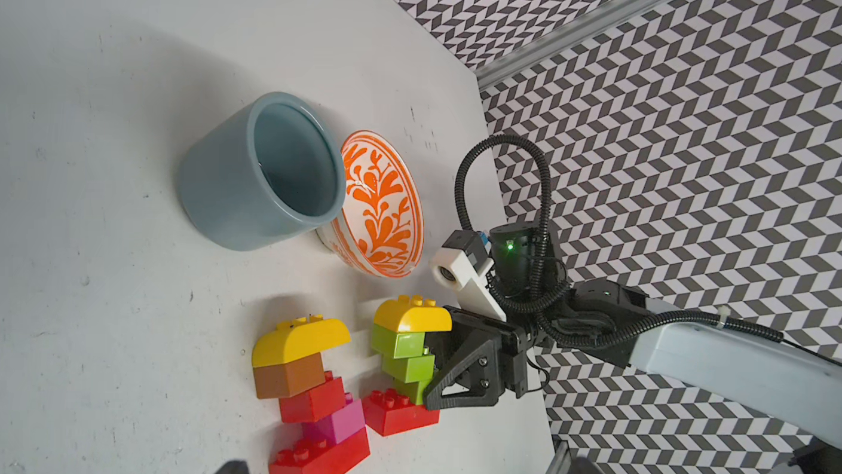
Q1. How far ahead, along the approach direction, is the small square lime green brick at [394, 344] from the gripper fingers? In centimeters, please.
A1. Roughly 19.1 cm.

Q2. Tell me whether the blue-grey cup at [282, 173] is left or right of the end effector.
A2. Left.

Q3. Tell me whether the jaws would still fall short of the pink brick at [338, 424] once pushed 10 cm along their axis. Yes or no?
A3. Yes.

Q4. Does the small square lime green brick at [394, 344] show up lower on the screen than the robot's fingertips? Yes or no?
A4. No.

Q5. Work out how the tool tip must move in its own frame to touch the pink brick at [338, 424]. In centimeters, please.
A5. Left: 3.5 cm, down: 14.6 cm, forward: 13.4 cm.

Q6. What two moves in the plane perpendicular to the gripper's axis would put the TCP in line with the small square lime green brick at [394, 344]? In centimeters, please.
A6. Right: 0.6 cm, down: 12.7 cm.

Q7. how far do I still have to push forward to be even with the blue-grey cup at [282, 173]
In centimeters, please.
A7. Roughly 21.0 cm.

